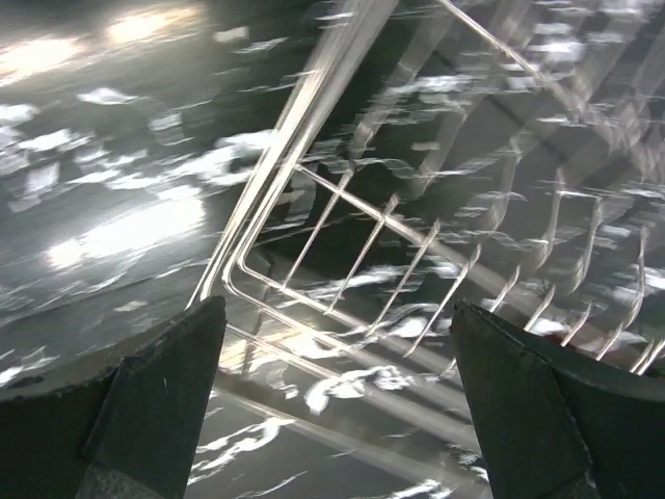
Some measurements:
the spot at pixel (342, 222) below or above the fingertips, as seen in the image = above
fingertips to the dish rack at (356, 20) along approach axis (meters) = 0.158
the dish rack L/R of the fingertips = right
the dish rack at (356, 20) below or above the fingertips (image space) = above
